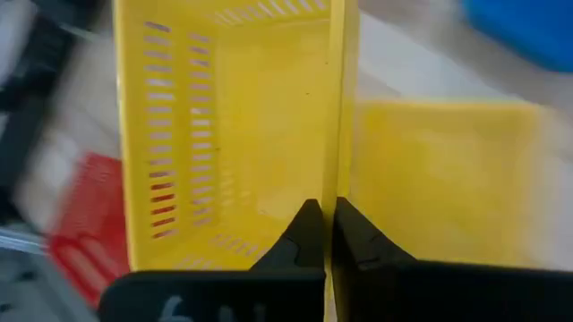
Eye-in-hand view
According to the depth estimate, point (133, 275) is 35 millimetres from the camera.
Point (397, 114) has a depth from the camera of 260 millimetres.
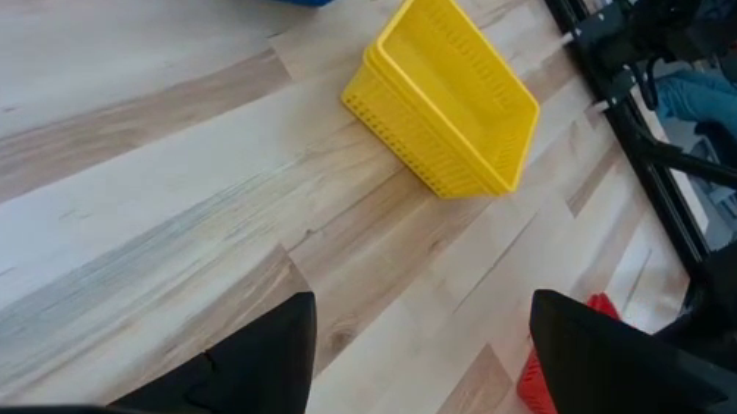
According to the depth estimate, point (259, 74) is 339 millimetres from the camera.
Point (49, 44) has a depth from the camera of 261 millimetres.
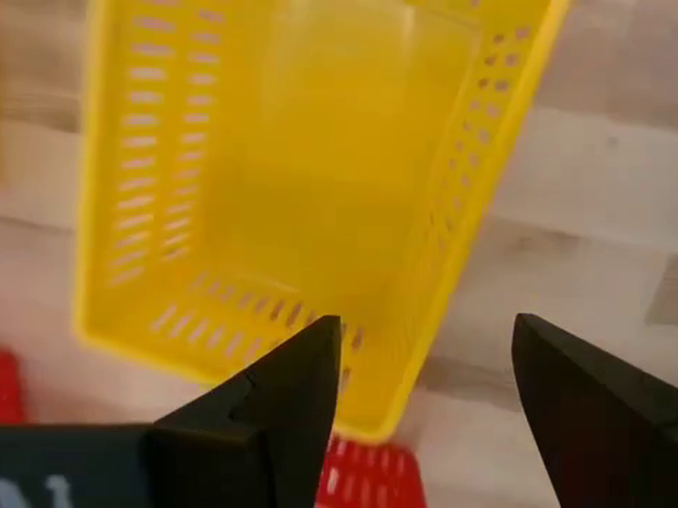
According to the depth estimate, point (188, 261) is 209 millimetres from the camera.
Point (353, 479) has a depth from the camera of 209 millimetres.
